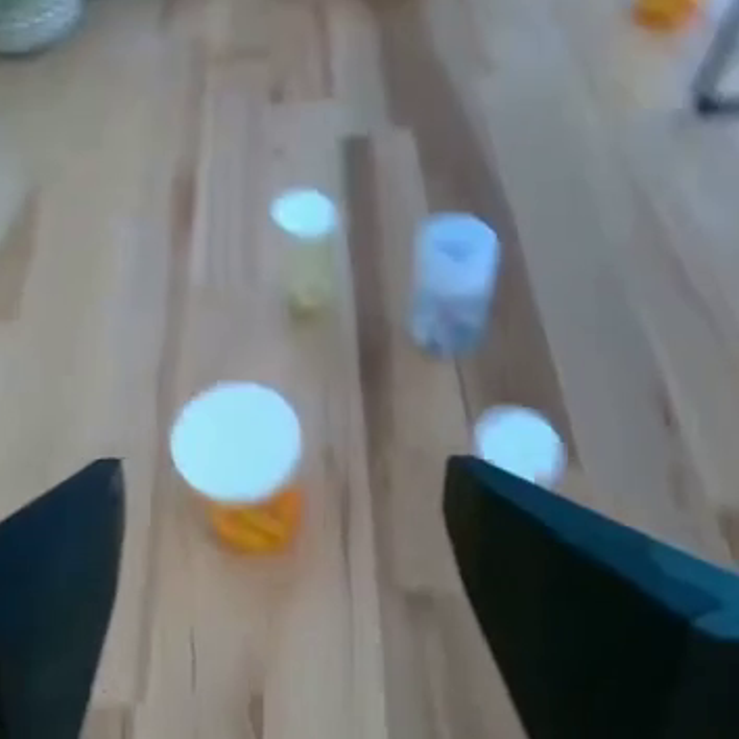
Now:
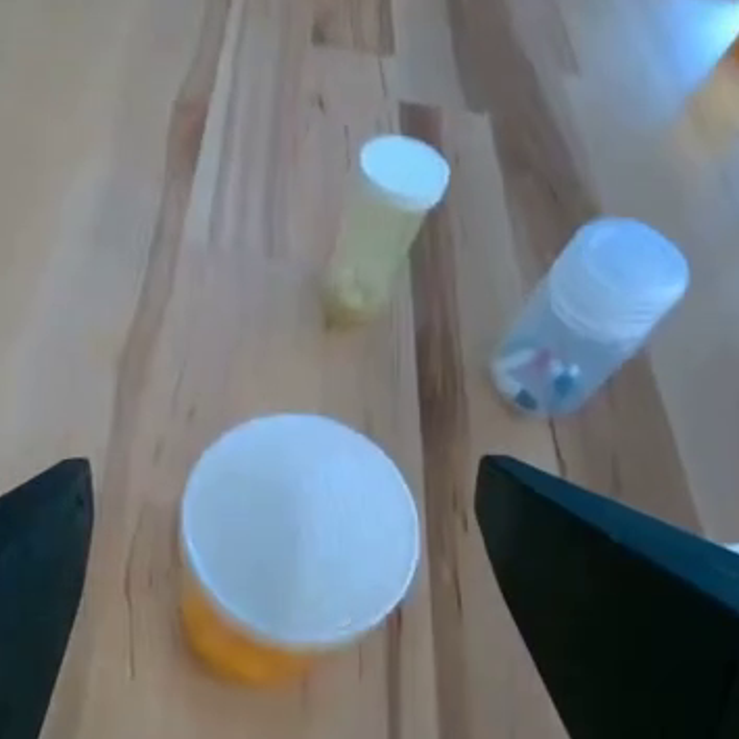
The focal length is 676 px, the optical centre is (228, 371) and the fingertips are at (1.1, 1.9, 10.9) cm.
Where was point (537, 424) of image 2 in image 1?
[445, 361]
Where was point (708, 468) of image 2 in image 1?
[576, 367]
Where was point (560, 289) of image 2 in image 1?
[426, 272]
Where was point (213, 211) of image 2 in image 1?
[208, 257]
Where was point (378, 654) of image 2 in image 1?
[336, 517]
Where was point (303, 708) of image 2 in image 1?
[290, 558]
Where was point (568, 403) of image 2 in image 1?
[465, 341]
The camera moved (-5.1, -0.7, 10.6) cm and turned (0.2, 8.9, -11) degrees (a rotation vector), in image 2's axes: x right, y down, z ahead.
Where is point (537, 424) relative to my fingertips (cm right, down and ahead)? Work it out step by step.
Same point in image 1: (445, 361)
Lens distortion: small
Corrected for the turn = (445, 361) rotated by (-0.2, -8.9, 11) degrees = (332, 394)
Shift in x = 332 − 537 = -205 px
Pixels from centre = 332 − 228 = 104 px
Depth = (focal length × move right − pixels from centre × move ahead) ÷ shift = (676 × (-5.1) − 104 × 10.6) ÷ (-205) = (-3447.6 − 1102.4) ÷ (-205) = -4550 ÷ (-205) = 22.2 cm
Right of the camera = (x − centre x) × depth ÷ focal length = (537 − 228) × 22.2 ÷ 676 = 10.1 cm
Down from the camera = (y − centre y) × depth ÷ focal length = (424 − 371) × 22.2 ÷ 676 = 1.7 cm
From the fingertips = (right, down, depth) − fingertips = (10.1, 1.7, 22.2) − (1.1, 1.9, 10.9) = (9.0, -0.2, 11.3) cm
Is that point where the fingertips would close? no
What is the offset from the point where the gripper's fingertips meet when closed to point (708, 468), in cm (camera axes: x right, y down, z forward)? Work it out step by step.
Same point in image 1: (576, 367)
Lens distortion: small
Corrected for the turn = (576, 367) rotated by (-0.2, -8.9, 11) degrees = (447, 422)
Shift in x = 447 − 708 = -261 px
Pixels from centre = 447 − 228 = 219 px
Depth = (focal length × move right − pixels from centre × move ahead) ÷ shift = (676 × (-5.1) − 219 × 10.6) ÷ (-261) = (-3447.6 − 2321.4) ÷ (-261) = -5769 ÷ (-261) = 22.1 cm
Right of the camera ≈ 15.9 cm
Down from the camera ≈ 3.2 cm
From the fingertips = (right, down, depth) − fingertips = (15.9, 3.2, 22.1) − (1.1, 1.9, 10.9) = (14.8, 1.3, 11.2) cm
Is that point where the fingertips would close? no
